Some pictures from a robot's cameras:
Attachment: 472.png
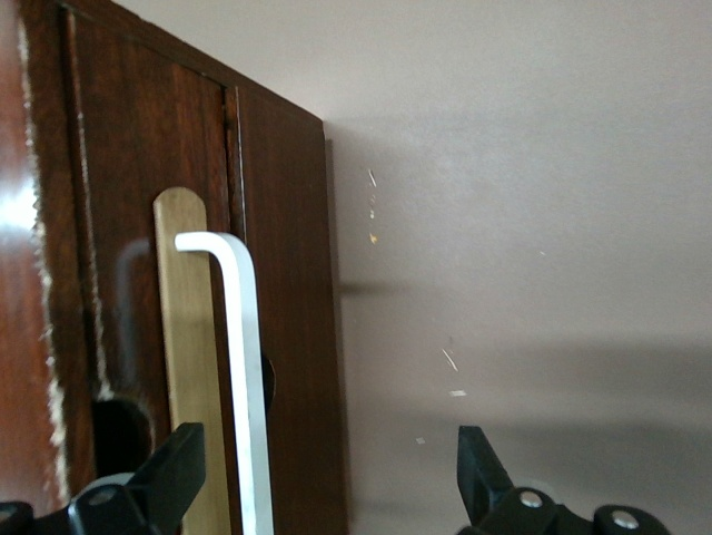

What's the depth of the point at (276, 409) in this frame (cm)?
24.7
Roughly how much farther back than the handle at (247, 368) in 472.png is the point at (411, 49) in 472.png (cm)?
12.1
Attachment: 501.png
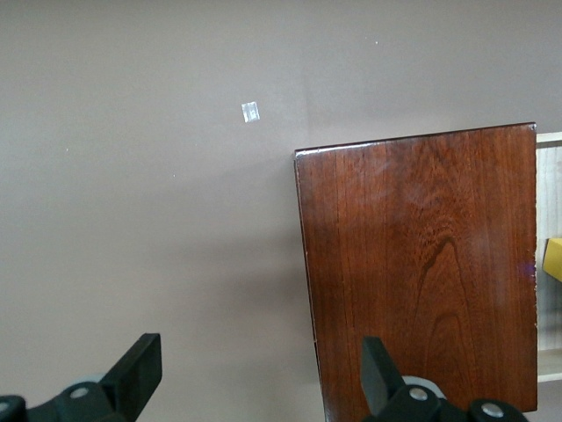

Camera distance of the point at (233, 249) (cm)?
58.8
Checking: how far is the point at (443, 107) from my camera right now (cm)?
55.3
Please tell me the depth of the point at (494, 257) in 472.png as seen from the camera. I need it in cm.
28.8
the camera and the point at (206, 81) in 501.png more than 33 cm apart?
yep
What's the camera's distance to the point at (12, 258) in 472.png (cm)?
14.5
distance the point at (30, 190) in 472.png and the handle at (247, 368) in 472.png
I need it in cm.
9.8
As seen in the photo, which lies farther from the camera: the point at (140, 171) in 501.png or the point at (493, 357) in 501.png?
point at (140, 171) in 501.png
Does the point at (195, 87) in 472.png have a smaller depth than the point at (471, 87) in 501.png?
yep
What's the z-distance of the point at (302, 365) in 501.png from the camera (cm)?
62.1
